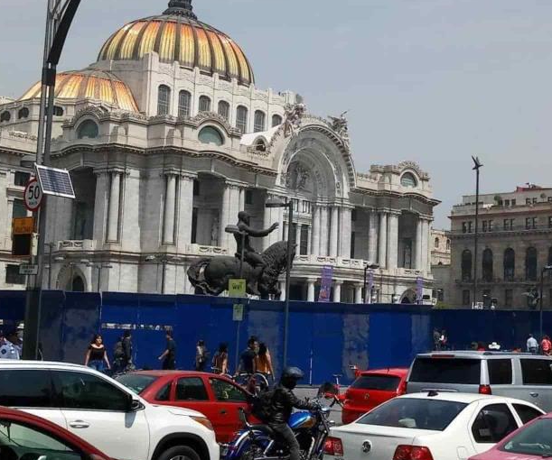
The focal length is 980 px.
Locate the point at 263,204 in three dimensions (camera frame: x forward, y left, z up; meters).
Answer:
(76.63, 0.99, 2.02)

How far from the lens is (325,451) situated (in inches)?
430

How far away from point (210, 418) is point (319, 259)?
207 feet

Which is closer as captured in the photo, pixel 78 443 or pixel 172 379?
pixel 78 443

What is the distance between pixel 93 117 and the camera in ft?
231

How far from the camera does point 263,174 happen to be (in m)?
75.1

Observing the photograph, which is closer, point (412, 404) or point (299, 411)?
point (412, 404)

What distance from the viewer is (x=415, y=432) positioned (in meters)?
10.2

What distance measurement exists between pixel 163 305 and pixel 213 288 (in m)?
9.62

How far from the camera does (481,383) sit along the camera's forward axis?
14853mm

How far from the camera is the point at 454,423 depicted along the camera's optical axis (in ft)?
34.3

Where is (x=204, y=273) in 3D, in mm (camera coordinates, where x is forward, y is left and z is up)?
(39065, 2848, -1748)

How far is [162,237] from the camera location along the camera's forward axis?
6820cm

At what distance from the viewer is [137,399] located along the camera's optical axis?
36.9ft

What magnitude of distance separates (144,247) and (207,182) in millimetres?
8428

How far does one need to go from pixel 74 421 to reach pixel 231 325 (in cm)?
1900

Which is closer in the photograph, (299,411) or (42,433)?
(42,433)

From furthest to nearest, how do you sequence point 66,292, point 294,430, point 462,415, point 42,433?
point 66,292 > point 294,430 > point 462,415 > point 42,433

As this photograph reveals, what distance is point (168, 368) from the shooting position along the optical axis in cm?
2613

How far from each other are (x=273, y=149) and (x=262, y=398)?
64.7 metres

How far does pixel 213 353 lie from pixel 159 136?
1658 inches

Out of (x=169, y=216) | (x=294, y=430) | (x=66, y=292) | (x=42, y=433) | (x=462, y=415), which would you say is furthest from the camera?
(x=169, y=216)

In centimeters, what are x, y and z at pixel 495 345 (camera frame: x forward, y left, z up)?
(3495, -784, -415)
